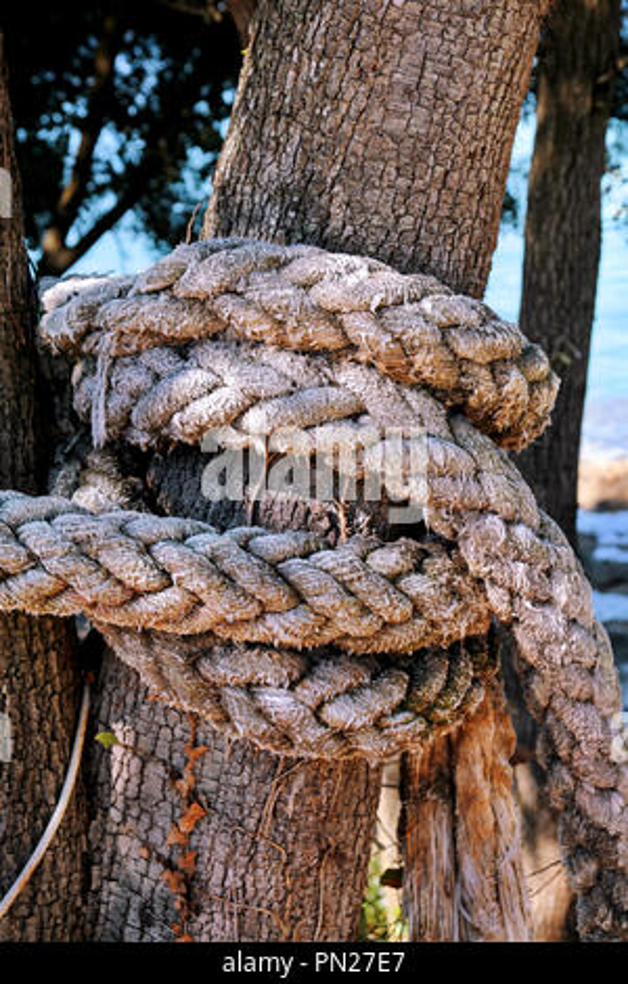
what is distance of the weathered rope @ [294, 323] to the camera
The camera is 99.6 centimetres from the weathered rope @ [294, 323].
